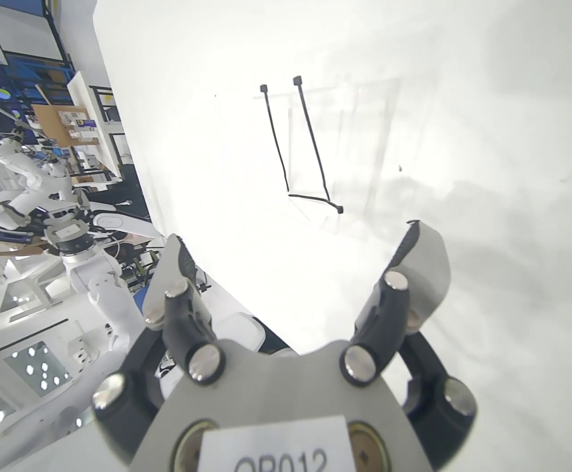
The camera sees pixel [397, 186] at a depth of 14.6 centimetres.
By my estimate, pixel [229, 291] is 41.9 centimetres from the camera.
Measured point to point, pixel [229, 291] and pixel [241, 241] are 15.5 centimetres apart.
The distance between the lens and pixel [407, 194] is 14.3 centimetres.
Measured from the camera, pixel [457, 90] is 11.2 centimetres away.
In the comparison between pixel [241, 241] and pixel [185, 203], the closer to the camera is pixel [241, 241].
Measured from the camera, pixel [173, 64] is 29.9 centimetres away.
The real-world distance between pixel [407, 194] and pixel [457, 90] is approximately 6.2 centimetres.
